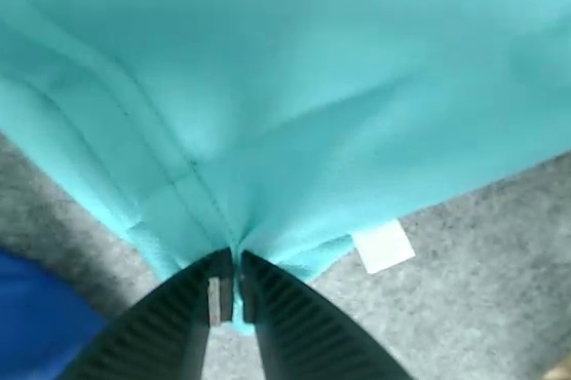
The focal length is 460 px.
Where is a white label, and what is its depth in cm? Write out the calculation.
Location: (383, 245)
Edges: (359, 255), (407, 236)
Span in the image = √((407 - 359)² + (255 - 236)²) = 52 px
Actual span ≈ 1.8 cm
Depth = focal length × actual span / span in the image = 460 × 1.8 / 52 = 15.9 cm
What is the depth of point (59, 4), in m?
0.104
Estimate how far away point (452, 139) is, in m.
0.132
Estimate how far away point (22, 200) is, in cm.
12.6
